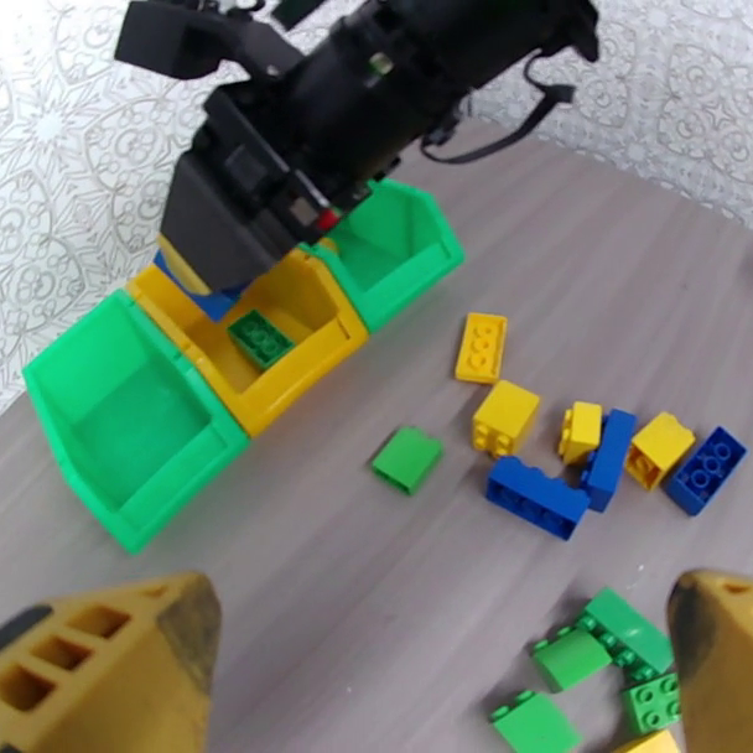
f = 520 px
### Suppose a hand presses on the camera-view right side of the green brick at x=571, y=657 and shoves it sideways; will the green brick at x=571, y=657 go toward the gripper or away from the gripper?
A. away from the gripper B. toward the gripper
B. toward the gripper

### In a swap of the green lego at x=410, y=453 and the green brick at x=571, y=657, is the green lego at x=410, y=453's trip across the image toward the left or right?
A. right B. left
A. right

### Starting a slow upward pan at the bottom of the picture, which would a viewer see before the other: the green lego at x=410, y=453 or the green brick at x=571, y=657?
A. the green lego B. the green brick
B. the green brick

